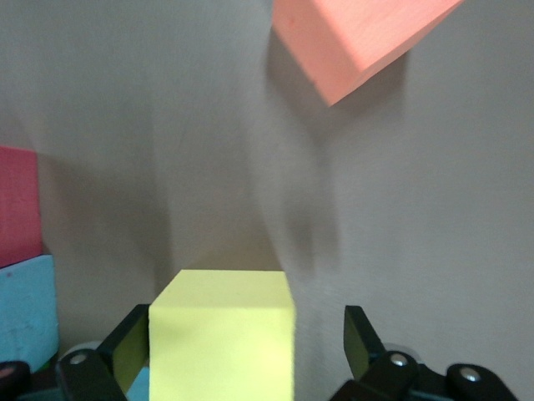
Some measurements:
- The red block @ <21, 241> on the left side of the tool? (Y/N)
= Y
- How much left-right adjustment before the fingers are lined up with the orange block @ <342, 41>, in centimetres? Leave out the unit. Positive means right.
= 4.0
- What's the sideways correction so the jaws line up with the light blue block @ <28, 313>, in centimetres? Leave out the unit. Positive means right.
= -11.5
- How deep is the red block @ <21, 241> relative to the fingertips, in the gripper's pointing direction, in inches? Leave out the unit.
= 0.4
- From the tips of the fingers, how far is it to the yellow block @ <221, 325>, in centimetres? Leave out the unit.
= 4.1
